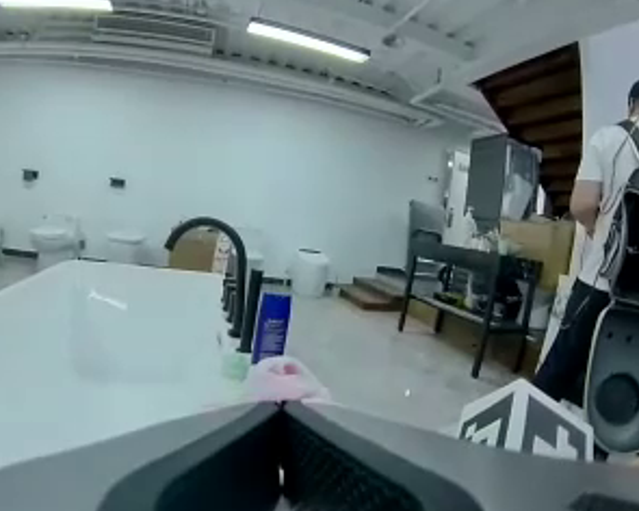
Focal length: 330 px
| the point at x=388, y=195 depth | 4.51 meters. |
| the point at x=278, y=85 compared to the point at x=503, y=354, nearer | The point at x=503, y=354. |
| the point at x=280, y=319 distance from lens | 0.53 meters. |
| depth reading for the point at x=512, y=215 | 2.94 meters. |
